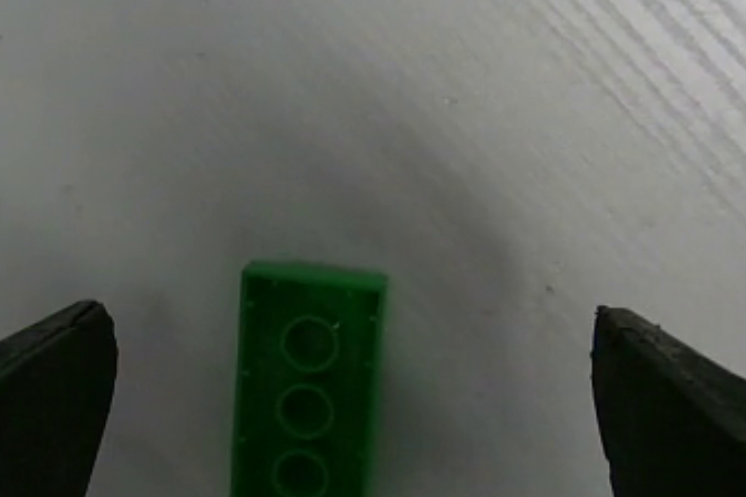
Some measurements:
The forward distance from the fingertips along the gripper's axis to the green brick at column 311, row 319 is 0.9 inches.
